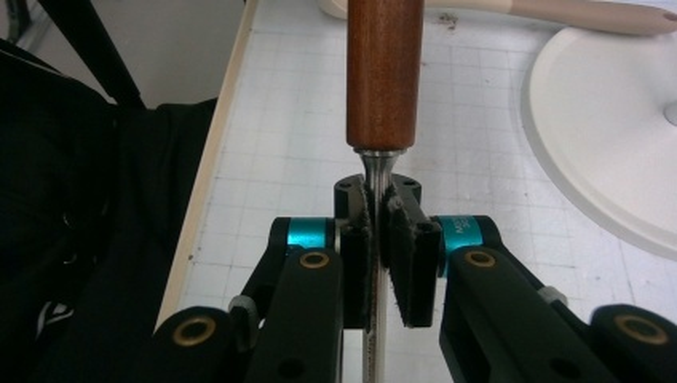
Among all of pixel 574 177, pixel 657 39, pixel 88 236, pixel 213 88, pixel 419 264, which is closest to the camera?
pixel 419 264

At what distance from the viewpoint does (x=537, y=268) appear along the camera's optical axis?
0.215 m

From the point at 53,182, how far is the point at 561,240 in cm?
39.0

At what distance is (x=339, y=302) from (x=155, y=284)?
12.79 inches

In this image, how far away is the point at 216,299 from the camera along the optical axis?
0.682ft

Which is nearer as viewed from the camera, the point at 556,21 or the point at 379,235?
the point at 379,235

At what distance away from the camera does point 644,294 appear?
0.684 ft

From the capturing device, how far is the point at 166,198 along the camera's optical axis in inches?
14.38

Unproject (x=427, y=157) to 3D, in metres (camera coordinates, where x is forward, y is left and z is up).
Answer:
(0.245, -0.062, 0.024)

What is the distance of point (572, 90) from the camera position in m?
0.256

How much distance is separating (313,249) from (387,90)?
42 millimetres

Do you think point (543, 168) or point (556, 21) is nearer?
point (543, 168)

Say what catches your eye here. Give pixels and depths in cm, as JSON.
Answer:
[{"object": "wooden handle", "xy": [384, 72], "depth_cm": 8.2}]

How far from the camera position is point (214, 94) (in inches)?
41.35

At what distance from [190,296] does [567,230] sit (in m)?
0.241

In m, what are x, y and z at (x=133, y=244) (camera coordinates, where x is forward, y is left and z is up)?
(0.337, 0.201, -0.053)

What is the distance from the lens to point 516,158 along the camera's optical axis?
245mm

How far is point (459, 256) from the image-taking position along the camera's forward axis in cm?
6.8
